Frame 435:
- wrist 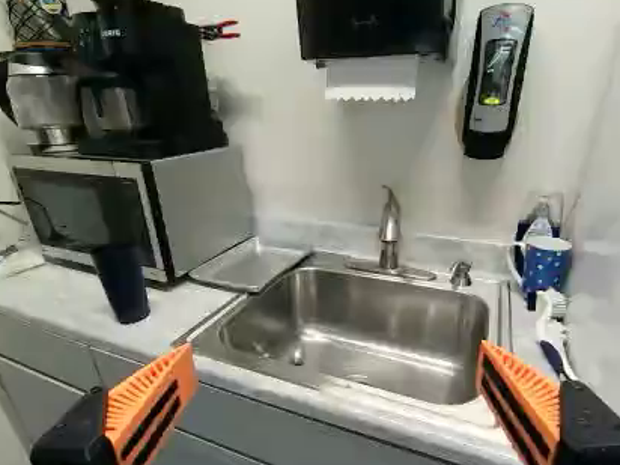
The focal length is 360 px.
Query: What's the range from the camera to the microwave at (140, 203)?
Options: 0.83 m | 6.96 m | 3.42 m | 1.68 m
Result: 0.83 m
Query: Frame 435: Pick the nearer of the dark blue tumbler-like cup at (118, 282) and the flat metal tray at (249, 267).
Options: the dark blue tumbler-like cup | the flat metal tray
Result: the dark blue tumbler-like cup
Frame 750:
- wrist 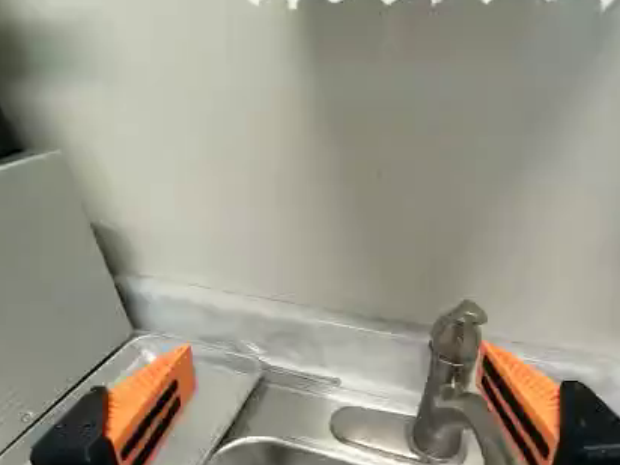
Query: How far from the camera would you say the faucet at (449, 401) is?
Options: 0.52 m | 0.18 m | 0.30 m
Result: 0.30 m
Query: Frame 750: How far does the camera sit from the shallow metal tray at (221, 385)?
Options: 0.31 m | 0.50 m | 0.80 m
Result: 0.50 m
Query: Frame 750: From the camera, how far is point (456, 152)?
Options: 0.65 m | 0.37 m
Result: 0.37 m
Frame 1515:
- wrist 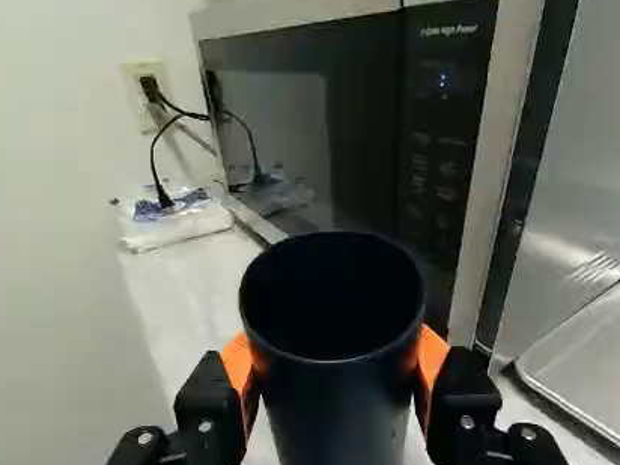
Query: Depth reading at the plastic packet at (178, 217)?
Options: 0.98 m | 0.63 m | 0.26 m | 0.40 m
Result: 0.63 m
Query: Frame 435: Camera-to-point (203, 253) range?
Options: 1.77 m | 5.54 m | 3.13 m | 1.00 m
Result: 1.00 m
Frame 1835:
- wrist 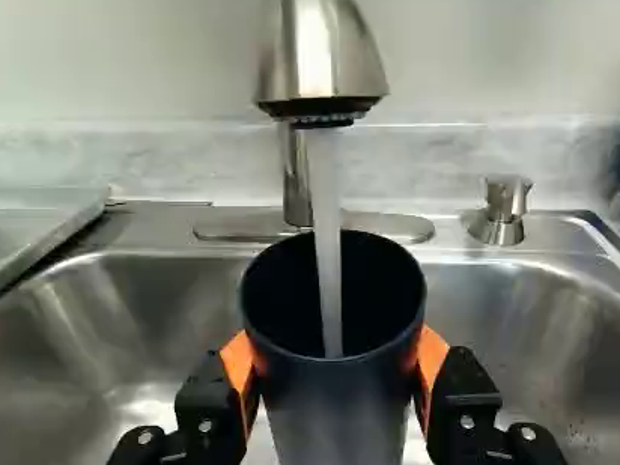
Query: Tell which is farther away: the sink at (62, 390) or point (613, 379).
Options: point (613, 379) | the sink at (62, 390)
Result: the sink at (62, 390)
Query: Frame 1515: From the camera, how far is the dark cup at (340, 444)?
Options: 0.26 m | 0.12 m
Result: 0.12 m
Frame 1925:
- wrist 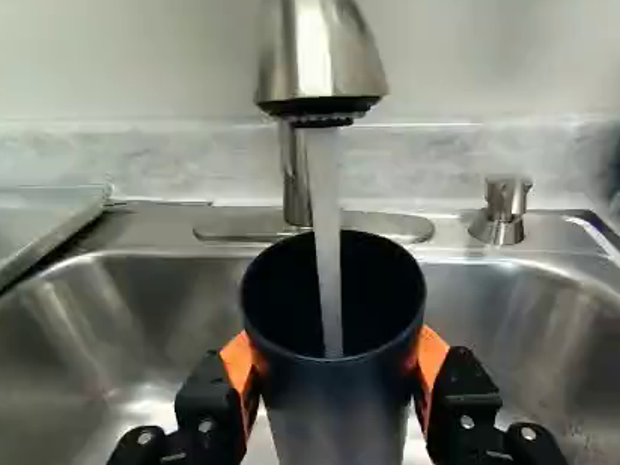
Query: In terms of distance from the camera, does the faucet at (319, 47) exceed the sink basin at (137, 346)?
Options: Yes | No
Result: No
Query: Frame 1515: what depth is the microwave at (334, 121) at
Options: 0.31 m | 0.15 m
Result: 0.31 m
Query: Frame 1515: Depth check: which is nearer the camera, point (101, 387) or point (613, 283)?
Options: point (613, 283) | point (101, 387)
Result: point (613, 283)
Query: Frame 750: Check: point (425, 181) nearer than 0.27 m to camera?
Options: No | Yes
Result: No
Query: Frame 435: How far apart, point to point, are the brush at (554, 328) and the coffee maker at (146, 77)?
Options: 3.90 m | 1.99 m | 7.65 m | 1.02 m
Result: 1.02 m
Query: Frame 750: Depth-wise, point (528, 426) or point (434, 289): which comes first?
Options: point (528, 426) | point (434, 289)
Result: point (528, 426)
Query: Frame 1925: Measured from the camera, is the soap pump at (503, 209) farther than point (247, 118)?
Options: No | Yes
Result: No
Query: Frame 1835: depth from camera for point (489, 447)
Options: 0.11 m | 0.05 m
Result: 0.11 m
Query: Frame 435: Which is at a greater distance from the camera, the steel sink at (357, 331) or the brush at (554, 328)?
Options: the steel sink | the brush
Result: the steel sink
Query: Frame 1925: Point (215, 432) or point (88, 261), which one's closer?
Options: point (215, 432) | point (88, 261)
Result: point (215, 432)
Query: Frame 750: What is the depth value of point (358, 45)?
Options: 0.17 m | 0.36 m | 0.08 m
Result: 0.36 m
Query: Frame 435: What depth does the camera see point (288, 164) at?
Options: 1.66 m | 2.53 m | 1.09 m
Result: 1.09 m
